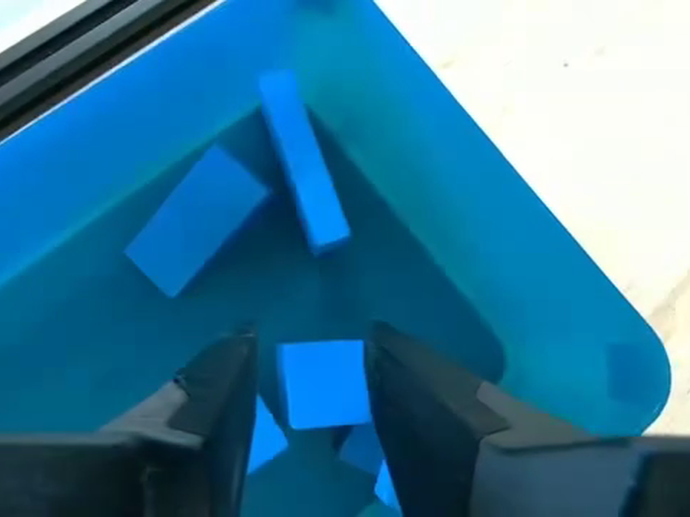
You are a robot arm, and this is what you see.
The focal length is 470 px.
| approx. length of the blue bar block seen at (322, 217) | 7.9 cm |
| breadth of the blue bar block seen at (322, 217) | 1.7 cm |
